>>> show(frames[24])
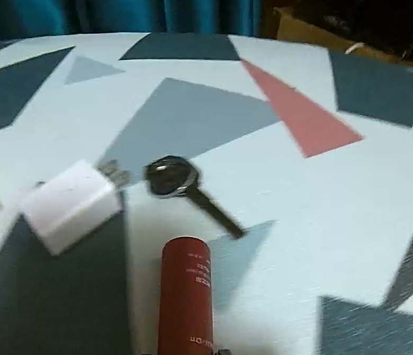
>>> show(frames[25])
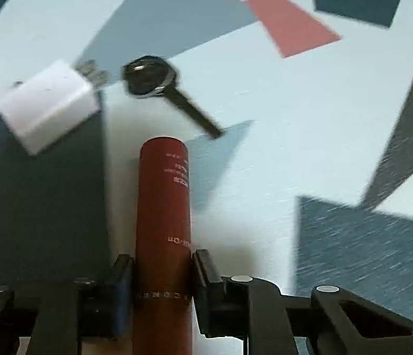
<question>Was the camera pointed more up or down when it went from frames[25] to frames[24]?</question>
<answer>Up</answer>
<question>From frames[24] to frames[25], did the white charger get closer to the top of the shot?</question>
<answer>Yes</answer>
